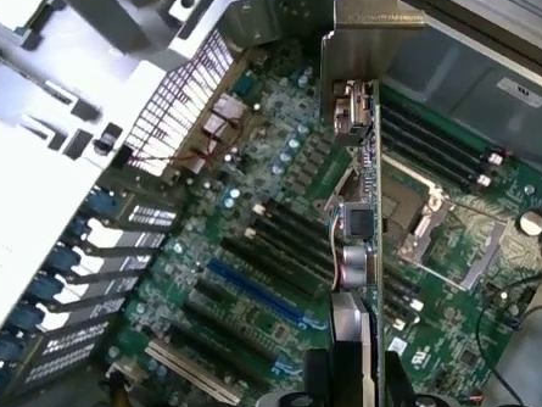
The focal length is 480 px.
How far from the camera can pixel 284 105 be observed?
1.373 ft

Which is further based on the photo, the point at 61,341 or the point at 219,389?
the point at 219,389

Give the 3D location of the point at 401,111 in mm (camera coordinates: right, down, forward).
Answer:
(112, -79, 402)

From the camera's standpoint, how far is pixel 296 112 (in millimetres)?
416

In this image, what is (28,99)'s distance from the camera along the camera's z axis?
0.459m

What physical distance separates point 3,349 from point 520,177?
1.289 feet

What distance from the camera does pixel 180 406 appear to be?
40.1cm

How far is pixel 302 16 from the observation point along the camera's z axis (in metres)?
0.371

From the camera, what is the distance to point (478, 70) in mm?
279

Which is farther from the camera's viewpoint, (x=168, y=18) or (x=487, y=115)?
(x=168, y=18)

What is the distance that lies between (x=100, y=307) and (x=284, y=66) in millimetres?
248

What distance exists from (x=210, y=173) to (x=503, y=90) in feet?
0.796

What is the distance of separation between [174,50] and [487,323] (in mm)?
314

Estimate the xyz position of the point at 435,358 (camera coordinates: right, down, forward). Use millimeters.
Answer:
(133, 126, 382)

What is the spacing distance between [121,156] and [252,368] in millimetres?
210

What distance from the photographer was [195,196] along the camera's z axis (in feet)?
1.384

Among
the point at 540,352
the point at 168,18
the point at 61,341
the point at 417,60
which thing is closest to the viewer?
the point at 417,60

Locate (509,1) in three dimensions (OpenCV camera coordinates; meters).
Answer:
(0.223, -0.189, 0.421)

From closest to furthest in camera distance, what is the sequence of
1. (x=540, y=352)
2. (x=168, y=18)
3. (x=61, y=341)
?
1. (x=61, y=341)
2. (x=540, y=352)
3. (x=168, y=18)

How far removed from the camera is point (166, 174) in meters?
0.391

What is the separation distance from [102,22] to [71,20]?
3.19 inches

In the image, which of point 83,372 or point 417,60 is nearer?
point 417,60

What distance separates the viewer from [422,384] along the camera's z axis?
381 mm
